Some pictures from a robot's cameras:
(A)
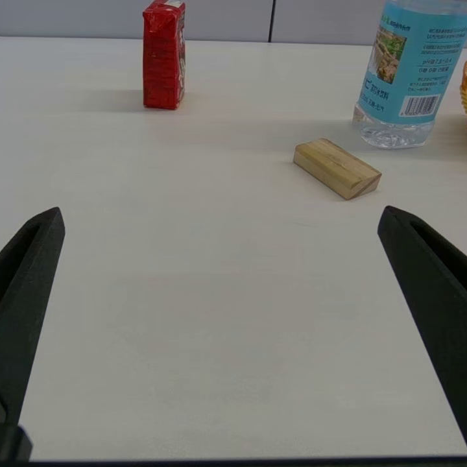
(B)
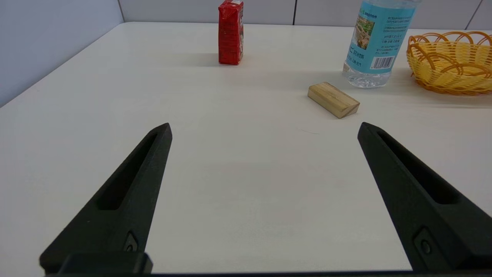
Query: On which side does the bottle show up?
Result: Right
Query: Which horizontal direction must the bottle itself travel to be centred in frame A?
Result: Left
